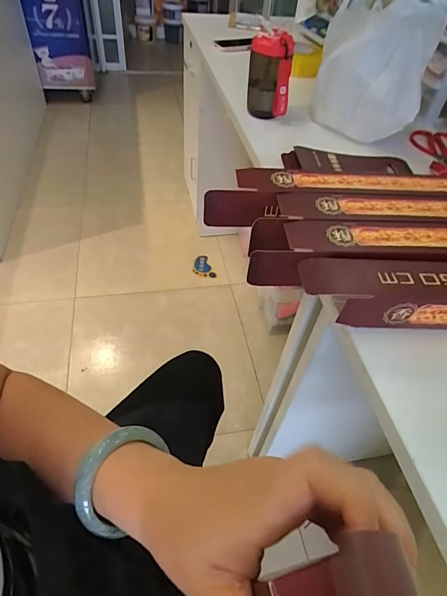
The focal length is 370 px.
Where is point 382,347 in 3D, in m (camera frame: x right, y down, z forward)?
(0.184, 0.057, 0.432)

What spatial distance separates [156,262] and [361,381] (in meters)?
1.343

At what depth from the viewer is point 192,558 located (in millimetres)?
180

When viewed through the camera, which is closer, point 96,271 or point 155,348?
point 155,348

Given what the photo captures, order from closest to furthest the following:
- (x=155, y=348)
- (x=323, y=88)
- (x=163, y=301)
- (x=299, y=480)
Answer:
(x=299, y=480) < (x=323, y=88) < (x=155, y=348) < (x=163, y=301)

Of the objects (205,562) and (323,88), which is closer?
(205,562)

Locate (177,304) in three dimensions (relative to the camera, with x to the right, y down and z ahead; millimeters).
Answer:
(-184, 27, 1508)

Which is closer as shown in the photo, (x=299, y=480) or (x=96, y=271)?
(x=299, y=480)

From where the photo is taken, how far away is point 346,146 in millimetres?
809

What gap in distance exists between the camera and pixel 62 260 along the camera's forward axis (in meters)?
1.565

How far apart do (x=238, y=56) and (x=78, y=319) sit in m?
1.078

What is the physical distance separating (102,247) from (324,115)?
1.128m

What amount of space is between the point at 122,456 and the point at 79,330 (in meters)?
1.228

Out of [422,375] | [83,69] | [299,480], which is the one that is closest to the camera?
[299,480]

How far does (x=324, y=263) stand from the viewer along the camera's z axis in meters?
0.432

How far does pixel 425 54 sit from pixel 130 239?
131.0 centimetres

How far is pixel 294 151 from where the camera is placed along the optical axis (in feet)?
2.351

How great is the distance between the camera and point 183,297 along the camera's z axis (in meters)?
1.538

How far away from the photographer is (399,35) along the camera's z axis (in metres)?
0.649

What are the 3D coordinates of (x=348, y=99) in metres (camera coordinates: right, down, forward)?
(0.254, -0.404, 0.761)

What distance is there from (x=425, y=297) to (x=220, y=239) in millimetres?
1484

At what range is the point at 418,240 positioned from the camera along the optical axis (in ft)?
1.566

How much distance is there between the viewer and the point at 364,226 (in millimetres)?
485
